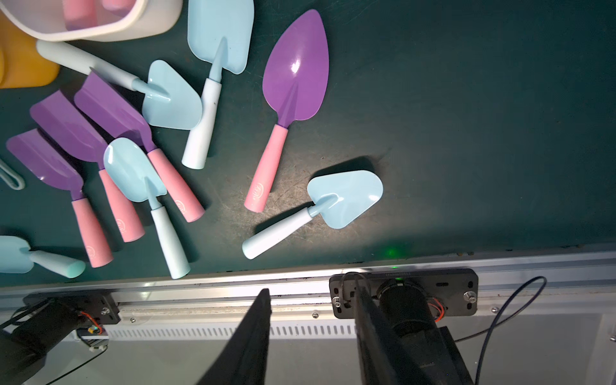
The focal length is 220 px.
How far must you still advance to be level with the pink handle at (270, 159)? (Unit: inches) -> About 7.1in.
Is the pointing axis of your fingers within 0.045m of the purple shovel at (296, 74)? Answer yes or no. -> no
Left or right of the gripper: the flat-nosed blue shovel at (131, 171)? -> I'm going with left.
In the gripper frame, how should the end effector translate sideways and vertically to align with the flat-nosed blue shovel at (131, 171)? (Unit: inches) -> Go 9.7in to the left and 1.3in down.
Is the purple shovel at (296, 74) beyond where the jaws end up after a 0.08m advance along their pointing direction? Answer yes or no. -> yes
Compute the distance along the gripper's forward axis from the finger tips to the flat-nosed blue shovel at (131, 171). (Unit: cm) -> 20.9cm.
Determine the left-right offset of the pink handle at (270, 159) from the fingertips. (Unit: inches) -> Roughly 1.8in to the left.
